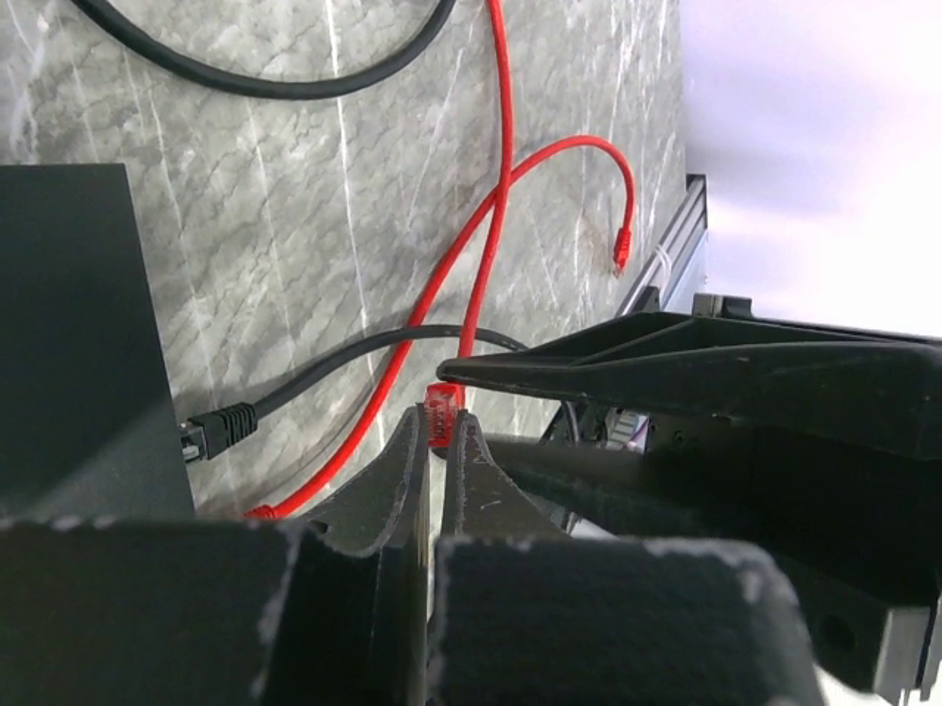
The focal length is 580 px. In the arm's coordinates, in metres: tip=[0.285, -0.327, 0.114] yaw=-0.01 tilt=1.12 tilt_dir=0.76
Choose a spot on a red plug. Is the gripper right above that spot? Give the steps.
Red plug: at (436, 411)
Spot straight below the gripper: (223, 372)
Offset right in the image ≈ -0.004 m
Offset up in the image ≈ 0.005 m, after correcting for the viewing angle (in raw pixels, the point is below the landing spot)
Image right, in the arm's axes = (cos(yaw), sin(yaw)) = (cos(-0.01), sin(-0.01)) = (1.000, -0.010)
Image up, in the arm's axes = (-sin(yaw), cos(yaw)) = (0.010, 1.000)
Move = offset right × image right + offset up × image up = -0.004 × (1.000, -0.010) + 0.005 × (0.010, 1.000) = (-0.004, 0.005) m
Target = tip + move = (0.285, -0.327) + (-0.004, 0.005) = (0.281, -0.322) m
Distance to move = √((-0.004)² + 0.005²) = 0.006 m
Lined up (within 0.02 m)? 0.006 < 0.02, so yes
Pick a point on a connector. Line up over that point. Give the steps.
Connector: at (211, 433)
Spot straight below the gripper: (223, 372)
Offset right in the image ≈ -0.015 m
Offset up in the image ≈ -0.015 m
Image right, in the arm's axes = (cos(yaw), sin(yaw)) = (cos(-0.01), sin(-0.01)) = (1.000, -0.010)
Image up, in the arm's axes = (-sin(yaw), cos(yaw)) = (0.010, 1.000)
Move = offset right × image right + offset up × image up = -0.015 × (1.000, -0.010) + (-0.015) × (0.010, 1.000) = (-0.015, -0.015) m
Target = tip + move = (0.285, -0.327) + (-0.015, -0.015) = (0.270, -0.342) m
Distance to move = √((-0.015)² + (-0.015)²) = 0.021 m
Lined up already (within 0.02 m)? 0.021 ≥ 0.02, so no
